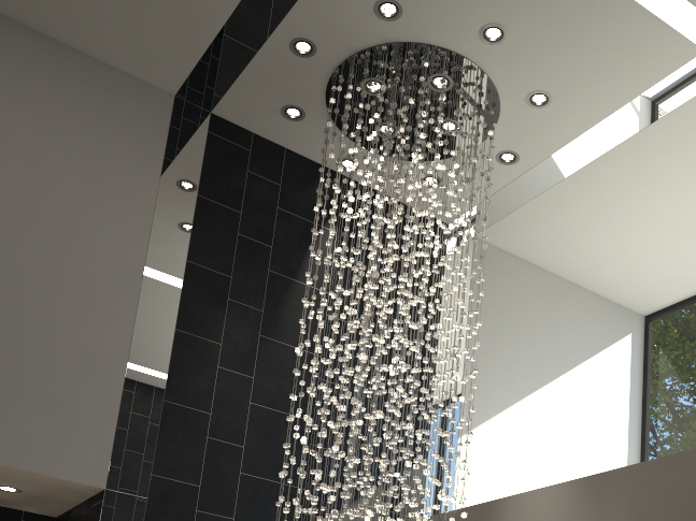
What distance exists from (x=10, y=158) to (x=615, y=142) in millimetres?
4415

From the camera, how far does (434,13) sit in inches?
263

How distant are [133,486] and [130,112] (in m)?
2.81

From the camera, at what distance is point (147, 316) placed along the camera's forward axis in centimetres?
688

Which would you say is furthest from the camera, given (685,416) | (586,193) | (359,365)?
(685,416)

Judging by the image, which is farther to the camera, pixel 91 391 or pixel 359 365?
pixel 359 365

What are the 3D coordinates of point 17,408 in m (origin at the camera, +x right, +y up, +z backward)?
(-2.17, -0.96, -6.13)

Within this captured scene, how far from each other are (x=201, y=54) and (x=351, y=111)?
1157 millimetres

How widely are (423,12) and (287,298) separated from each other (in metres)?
2.28

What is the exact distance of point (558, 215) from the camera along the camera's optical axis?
8.47 m

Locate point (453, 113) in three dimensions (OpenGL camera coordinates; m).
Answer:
(0.80, 1.06, -7.49)

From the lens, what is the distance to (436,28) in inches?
268

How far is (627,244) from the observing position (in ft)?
28.7

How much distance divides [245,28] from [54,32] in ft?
4.60

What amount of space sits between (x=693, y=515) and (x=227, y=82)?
4587 millimetres

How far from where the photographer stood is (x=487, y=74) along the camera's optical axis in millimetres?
7103

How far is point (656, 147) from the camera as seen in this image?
7540 millimetres

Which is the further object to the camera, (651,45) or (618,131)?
(618,131)

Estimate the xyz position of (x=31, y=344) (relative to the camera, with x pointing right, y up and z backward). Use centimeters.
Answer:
(-211, -56, -635)

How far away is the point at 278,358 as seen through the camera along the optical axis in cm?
732

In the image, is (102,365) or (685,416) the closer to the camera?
(102,365)

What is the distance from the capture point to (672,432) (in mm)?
8909

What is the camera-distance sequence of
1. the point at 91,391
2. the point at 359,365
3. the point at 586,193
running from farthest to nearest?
1. the point at 586,193
2. the point at 359,365
3. the point at 91,391
